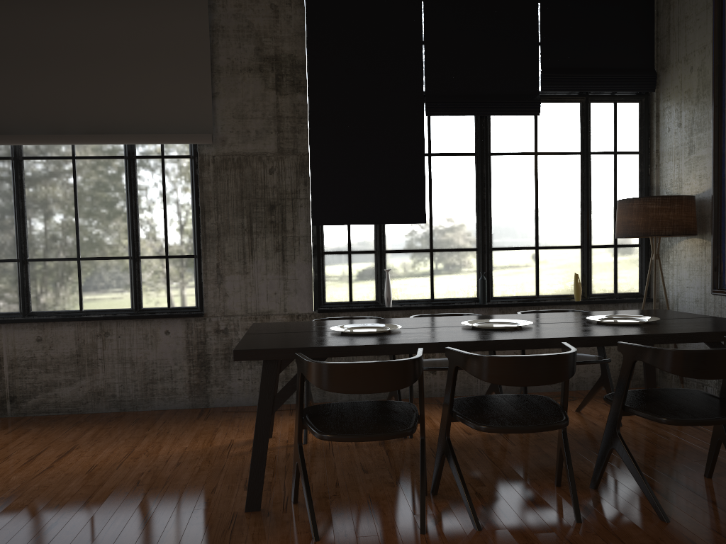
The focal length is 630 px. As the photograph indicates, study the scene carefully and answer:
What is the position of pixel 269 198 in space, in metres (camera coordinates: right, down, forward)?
(-0.97, -0.98, 6.55)

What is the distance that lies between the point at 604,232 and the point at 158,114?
4.95 meters

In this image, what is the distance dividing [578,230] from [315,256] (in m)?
2.95

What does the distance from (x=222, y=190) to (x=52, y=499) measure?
3443 mm

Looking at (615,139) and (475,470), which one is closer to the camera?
(475,470)

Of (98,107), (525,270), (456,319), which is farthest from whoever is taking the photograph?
(525,270)

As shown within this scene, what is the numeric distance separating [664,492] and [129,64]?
19.7ft

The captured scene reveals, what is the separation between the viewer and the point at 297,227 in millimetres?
6597

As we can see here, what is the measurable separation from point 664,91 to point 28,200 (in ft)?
22.3

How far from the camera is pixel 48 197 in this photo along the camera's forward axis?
6436mm

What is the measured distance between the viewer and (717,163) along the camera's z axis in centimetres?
583

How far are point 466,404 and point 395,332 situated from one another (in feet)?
2.58

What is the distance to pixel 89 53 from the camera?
6271 mm

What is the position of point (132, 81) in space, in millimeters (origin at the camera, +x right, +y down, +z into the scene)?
(-2321, -2119, 6321)

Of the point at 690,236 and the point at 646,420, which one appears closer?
the point at 646,420

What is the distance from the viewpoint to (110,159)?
6473 mm

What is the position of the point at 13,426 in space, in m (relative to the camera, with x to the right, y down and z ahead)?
(-3.35, 1.29, 6.03)

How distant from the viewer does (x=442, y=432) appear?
387 cm

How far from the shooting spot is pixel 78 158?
253 inches

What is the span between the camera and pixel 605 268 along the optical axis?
23.2 feet

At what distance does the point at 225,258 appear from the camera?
6542 millimetres

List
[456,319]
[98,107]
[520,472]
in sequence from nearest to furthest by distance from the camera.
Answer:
[520,472], [456,319], [98,107]
